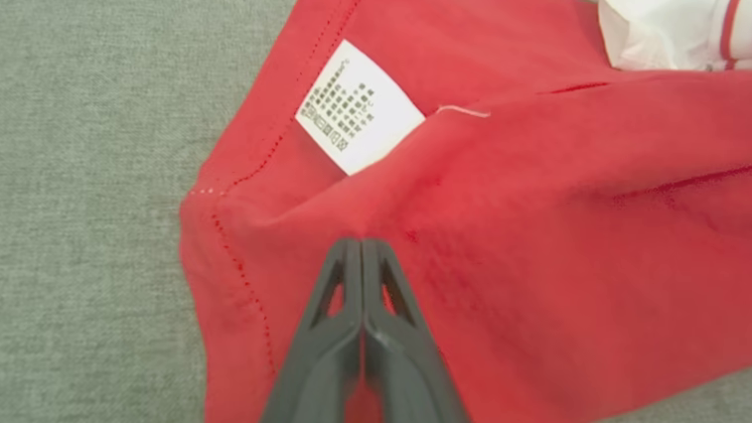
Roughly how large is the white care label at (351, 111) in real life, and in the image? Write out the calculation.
Actual size ~ 2.7 cm
Edges: (318, 145), (388, 75)
Apparent size = sqrt((388 - 318)**2 + (145 - 75)**2) = 99 px
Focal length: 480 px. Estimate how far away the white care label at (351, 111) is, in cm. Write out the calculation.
Depth = focal length * actual size / apparent size = 480 * 2.7 / 99 = 13.1 cm
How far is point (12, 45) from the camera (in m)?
0.162
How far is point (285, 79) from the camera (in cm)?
15.7
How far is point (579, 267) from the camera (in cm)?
13.0
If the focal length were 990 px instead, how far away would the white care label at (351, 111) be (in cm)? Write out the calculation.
Depth = focal length * actual size / apparent size = 990 * 2.7 / 99 = 27.0 cm
